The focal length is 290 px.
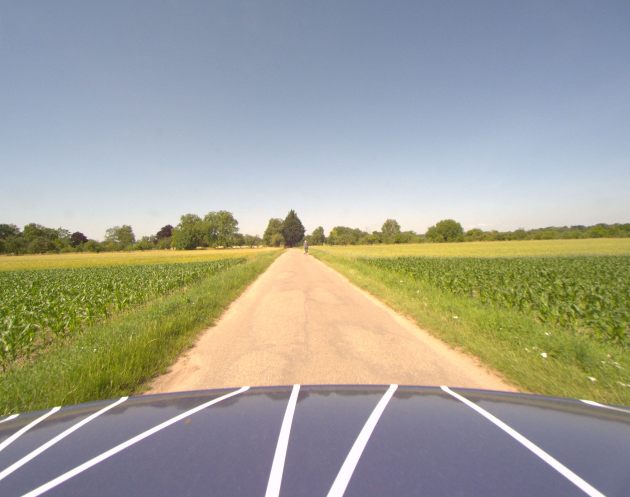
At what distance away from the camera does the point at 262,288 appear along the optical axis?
1014 cm

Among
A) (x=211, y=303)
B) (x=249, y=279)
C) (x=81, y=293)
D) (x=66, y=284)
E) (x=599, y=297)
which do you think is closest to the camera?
(x=211, y=303)

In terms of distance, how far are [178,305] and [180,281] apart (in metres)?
3.76

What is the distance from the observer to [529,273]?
48.1 feet

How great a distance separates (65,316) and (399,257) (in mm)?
23875

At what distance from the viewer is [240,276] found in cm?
1167

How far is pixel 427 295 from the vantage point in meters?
8.77

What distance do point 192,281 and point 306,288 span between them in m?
5.04

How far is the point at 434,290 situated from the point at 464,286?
1.74 meters

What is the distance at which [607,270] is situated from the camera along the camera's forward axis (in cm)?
1567

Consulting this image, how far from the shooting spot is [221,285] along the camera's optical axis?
972cm

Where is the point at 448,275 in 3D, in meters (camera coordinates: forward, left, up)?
(13.05, -5.79, -1.20)

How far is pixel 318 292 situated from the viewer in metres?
9.21

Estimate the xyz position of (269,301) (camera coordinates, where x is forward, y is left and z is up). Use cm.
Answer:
(794, 131, -147)

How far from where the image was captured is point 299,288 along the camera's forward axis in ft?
32.6

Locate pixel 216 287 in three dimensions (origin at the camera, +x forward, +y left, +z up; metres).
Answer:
(8.58, 3.02, -1.20)

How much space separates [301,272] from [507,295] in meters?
9.24

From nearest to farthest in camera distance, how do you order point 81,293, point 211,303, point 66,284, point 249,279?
1. point 211,303
2. point 81,293
3. point 249,279
4. point 66,284

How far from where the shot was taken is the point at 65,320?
5.78m

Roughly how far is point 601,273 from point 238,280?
55.6 feet

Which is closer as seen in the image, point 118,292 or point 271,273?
point 118,292

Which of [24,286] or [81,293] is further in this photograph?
[24,286]

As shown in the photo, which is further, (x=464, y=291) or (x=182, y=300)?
(x=464, y=291)
